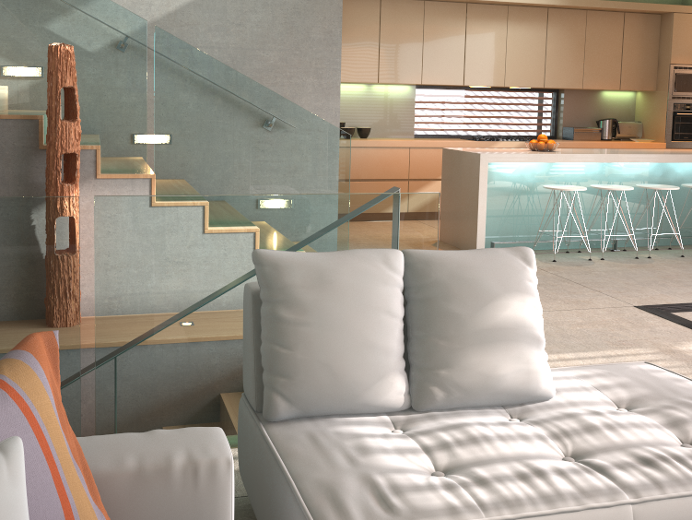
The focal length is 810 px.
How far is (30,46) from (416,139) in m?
5.41

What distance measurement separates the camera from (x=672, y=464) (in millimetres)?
2207

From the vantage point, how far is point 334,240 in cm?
315

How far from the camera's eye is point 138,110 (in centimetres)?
487

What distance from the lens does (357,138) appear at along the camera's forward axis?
9.20 meters

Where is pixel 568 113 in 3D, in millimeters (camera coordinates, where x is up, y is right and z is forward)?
(1844, 2803, 10230)

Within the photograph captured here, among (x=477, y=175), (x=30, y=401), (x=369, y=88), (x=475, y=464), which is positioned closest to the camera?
(x=30, y=401)

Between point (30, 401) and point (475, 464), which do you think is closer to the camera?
point (30, 401)

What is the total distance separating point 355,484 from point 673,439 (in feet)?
3.29

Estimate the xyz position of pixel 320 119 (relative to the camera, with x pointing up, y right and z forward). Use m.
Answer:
(0.91, -0.17, 5.22)

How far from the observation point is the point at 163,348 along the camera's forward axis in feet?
9.97

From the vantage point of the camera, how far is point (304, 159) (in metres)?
5.23

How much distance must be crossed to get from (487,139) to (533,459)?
25.0 feet

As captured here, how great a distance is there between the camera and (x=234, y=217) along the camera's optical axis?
302 cm

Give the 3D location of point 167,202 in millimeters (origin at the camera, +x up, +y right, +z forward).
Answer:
(209, -650, 2936)

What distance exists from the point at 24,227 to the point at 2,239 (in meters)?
0.08

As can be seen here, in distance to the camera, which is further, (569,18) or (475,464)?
(569,18)

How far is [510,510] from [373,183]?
23.4ft

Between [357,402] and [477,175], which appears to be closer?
[357,402]

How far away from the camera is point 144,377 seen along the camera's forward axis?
3.04m

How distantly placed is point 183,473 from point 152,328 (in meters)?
1.33

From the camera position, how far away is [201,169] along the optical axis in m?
5.05

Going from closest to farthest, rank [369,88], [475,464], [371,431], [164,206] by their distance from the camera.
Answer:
[475,464], [371,431], [164,206], [369,88]
